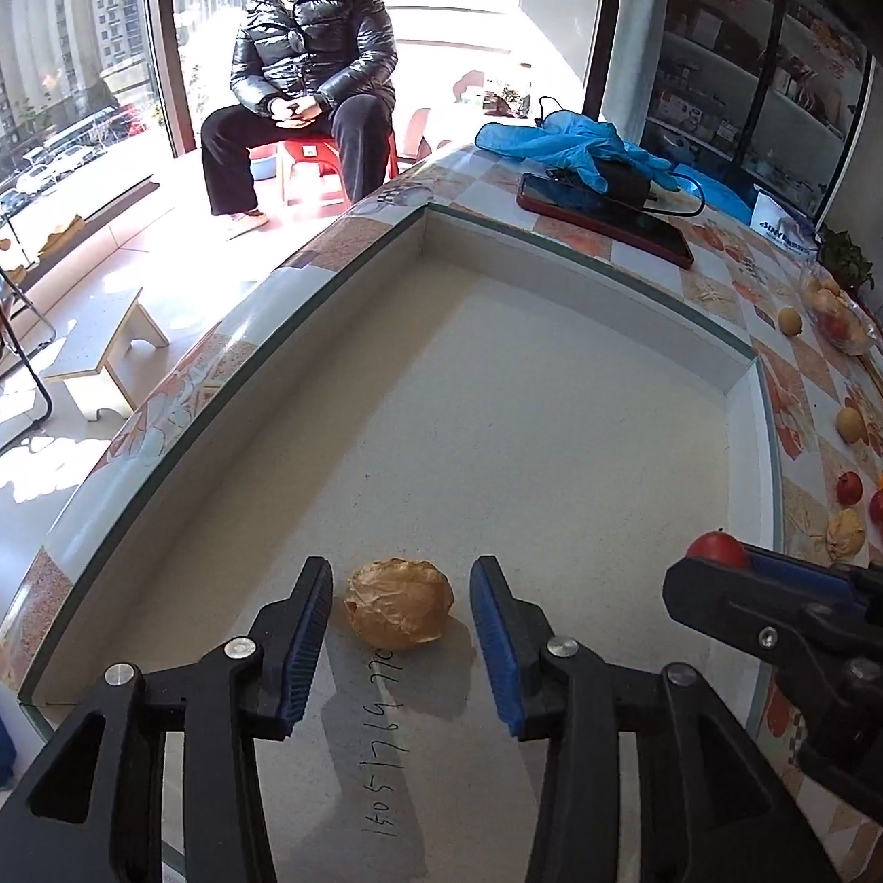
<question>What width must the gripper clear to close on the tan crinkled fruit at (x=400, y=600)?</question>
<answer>about 31 millimeters</answer>
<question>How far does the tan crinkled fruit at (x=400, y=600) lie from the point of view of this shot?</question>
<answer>about 109 millimeters</answer>
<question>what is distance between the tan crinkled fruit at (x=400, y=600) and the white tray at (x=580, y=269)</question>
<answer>about 192 millimeters</answer>
